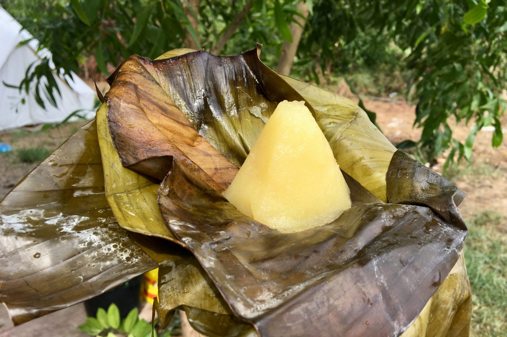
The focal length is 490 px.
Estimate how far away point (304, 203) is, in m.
0.337
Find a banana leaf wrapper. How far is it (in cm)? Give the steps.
Location: (265, 263)
Edges: (121, 70), (420, 308)
Span in pixels = √((420 - 121)² + (308 - 70)²) = 382 px
Real span ≈ 22.1 cm
Distance from the camera = focal length · real span / span in pixels = 490 · 22.1 / 382 = 28.3 cm
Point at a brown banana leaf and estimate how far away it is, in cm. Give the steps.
Location: (192, 107)
Edges: (110, 124), (300, 95)
Span in pixels = √((300 - 110)² + (124 - 95)²) = 192 px
Real span ≈ 14.5 cm
Distance from the camera = focal length · real span / span in pixels = 490 · 14.5 / 192 = 37.0 cm
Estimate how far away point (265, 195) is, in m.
0.333
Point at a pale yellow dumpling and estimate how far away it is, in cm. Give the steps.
Location: (290, 175)
Edges: (290, 102), (290, 231)
Span in pixels = 231 - 102 = 129 px
Real span ≈ 9.0 cm
Distance from the camera = focal length · real span / span in pixels = 490 · 9.0 / 129 = 34.2 cm
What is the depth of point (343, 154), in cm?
38.4
